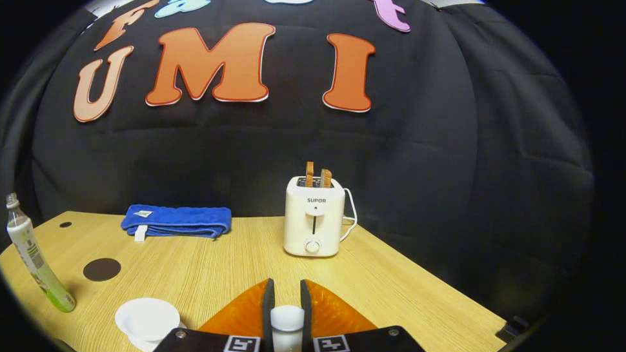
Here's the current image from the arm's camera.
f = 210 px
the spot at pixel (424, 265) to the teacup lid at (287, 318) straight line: 82.7 cm.
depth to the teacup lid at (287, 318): 8.8 cm.
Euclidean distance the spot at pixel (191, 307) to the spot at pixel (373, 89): 79.5 cm.
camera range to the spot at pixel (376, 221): 74.9 cm.
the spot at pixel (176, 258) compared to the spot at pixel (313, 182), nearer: The spot at pixel (176, 258).
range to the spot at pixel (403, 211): 71.0 cm.
